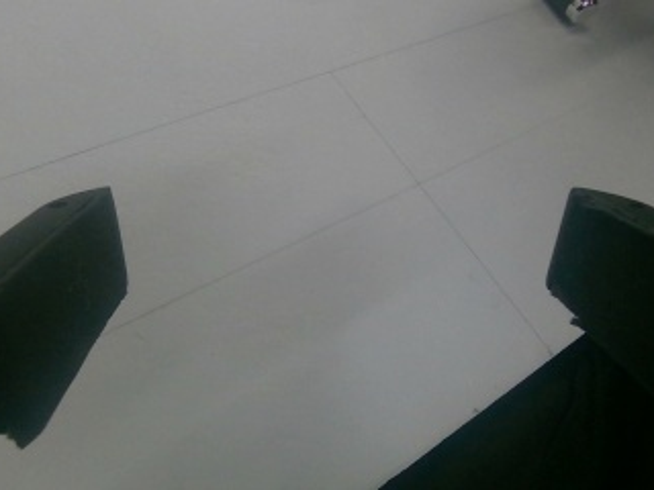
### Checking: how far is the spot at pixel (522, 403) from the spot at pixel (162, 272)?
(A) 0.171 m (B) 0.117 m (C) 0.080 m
(A) 0.171 m

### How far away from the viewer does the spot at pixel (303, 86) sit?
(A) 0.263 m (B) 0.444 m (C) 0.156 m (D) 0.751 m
(A) 0.263 m

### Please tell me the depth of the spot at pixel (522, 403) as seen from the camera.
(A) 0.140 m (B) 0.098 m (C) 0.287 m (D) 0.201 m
(D) 0.201 m

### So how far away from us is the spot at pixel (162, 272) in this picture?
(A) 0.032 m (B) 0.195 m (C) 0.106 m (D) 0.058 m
(B) 0.195 m

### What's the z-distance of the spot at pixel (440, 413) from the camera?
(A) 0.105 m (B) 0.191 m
(B) 0.191 m

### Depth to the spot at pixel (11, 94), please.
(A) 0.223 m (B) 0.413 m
(A) 0.223 m

